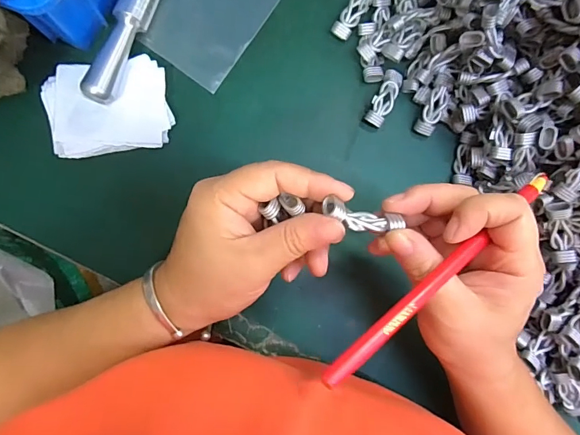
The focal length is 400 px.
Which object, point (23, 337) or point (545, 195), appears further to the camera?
point (545, 195)

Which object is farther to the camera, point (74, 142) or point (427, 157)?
point (427, 157)

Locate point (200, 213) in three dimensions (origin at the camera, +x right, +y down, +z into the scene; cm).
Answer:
(-4.6, -0.2, 20.8)

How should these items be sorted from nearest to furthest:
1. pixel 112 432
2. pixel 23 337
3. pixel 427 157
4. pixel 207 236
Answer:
pixel 112 432 < pixel 207 236 < pixel 23 337 < pixel 427 157

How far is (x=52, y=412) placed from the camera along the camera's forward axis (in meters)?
0.163

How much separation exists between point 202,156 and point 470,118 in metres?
0.202

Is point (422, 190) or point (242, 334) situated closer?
point (422, 190)

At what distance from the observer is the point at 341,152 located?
0.316 meters

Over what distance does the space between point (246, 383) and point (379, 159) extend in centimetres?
20.0

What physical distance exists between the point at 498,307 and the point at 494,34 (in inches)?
7.25

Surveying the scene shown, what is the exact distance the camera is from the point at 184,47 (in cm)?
31.5

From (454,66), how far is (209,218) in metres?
0.230

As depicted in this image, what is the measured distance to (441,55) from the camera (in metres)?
0.295

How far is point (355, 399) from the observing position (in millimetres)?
233

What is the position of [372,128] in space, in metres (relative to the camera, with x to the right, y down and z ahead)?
(0.065, -0.070, 0.319)

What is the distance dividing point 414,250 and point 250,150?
15.4 cm

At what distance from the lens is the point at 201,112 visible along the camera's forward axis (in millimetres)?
304

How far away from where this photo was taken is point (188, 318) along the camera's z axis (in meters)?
0.217

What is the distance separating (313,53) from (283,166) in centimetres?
15.0

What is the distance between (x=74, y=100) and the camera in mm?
286

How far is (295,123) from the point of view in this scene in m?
0.313

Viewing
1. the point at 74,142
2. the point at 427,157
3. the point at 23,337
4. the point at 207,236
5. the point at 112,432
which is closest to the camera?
the point at 112,432

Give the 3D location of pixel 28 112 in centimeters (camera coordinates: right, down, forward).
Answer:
(-18.5, -7.4, 28.5)
